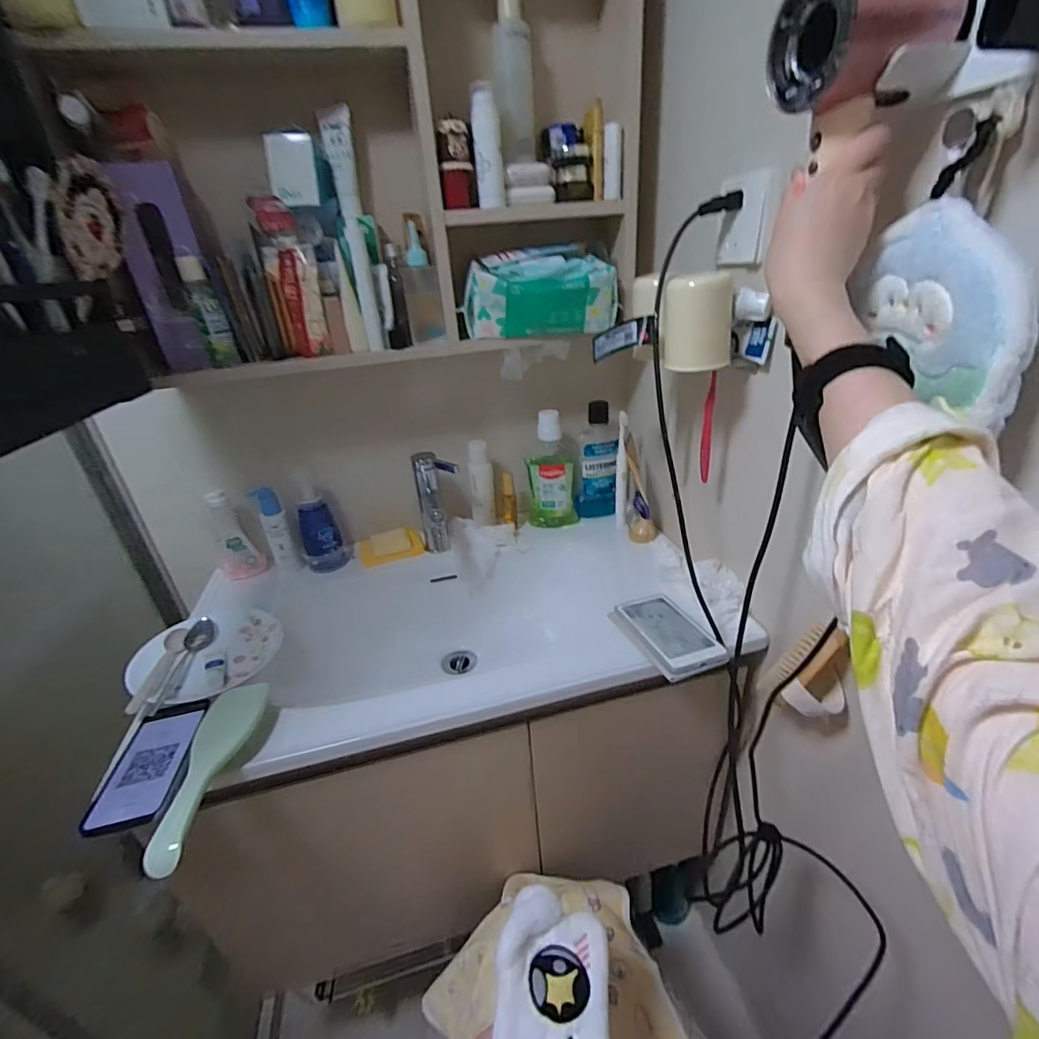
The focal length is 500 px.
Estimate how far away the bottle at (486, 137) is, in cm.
64.9
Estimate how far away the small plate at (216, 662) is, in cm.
68.3
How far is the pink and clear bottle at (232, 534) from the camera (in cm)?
83.8
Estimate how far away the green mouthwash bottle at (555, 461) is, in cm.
91.8
